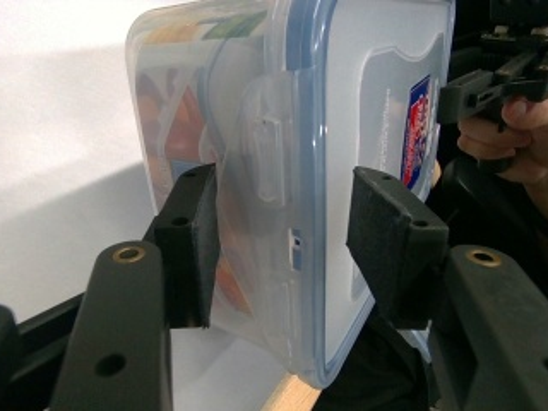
Query: Can you tell me which is farther away, the spot at pixel 120,172 or the spot at pixel 317,161? Reply in plain English.
Result: The spot at pixel 120,172 is deeper.
Query: Can you tell me which is farther away, the spot at pixel 303,69 or the spot at pixel 213,377? Reply in plain English.
Result: The spot at pixel 213,377 is deeper.
Query: Could you estimate how far the spot at pixel 321,194 is from the camera (centimetres)? Reply in plain English.
Result: The camera is 10.3 cm from the spot at pixel 321,194.
Query: i need the depth for the spot at pixel 208,274
Use centimetres. Reply in plain English.
Result: Its depth is about 9.1 cm.
Query: How far back from the lens is the spot at pixel 360,184 (centimetres)? Reply in plain English.
Result: About 10.4 cm from the camera.
Query: How much is the distance from the spot at pixel 208,274 to the spot at pixel 317,161 (centimetres)? Reply in plain English.
Result: Straight line: 4.1 cm.
